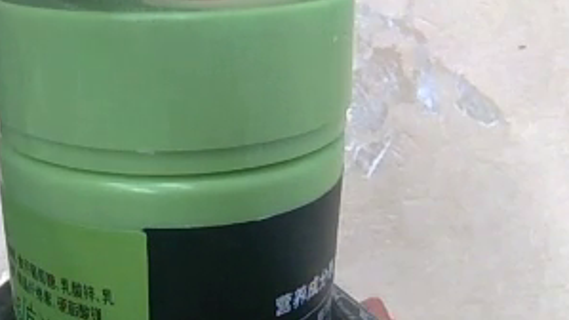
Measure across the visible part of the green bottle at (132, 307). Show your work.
Actual span ≈ 4.4 cm
Edges: (16, 307), (328, 307)
Apparent span = 328 - 16 = 312 px
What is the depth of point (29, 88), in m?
0.09
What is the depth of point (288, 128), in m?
0.09
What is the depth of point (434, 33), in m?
0.34
